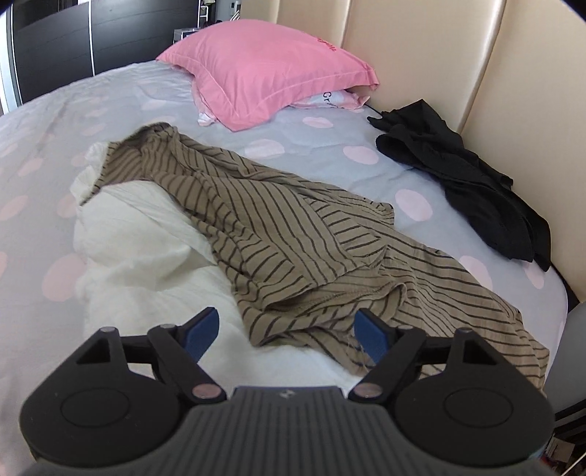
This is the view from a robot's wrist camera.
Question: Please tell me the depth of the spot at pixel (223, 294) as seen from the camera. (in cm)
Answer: In this image, the depth of the spot at pixel (223, 294) is roughly 21.6 cm.

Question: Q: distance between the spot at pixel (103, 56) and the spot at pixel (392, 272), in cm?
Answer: The 3D distance between the spot at pixel (103, 56) and the spot at pixel (392, 272) comes to 244.4 cm.

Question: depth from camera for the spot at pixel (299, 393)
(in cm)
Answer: The spot at pixel (299, 393) sits 5.5 cm from the camera.

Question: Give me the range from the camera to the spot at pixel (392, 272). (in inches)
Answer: From the lens, the spot at pixel (392, 272) is about 10.1 in away.

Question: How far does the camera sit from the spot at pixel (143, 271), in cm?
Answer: Along the camera's viewing axis, the spot at pixel (143, 271) is 19.6 cm out.

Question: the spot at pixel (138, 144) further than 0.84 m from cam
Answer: no

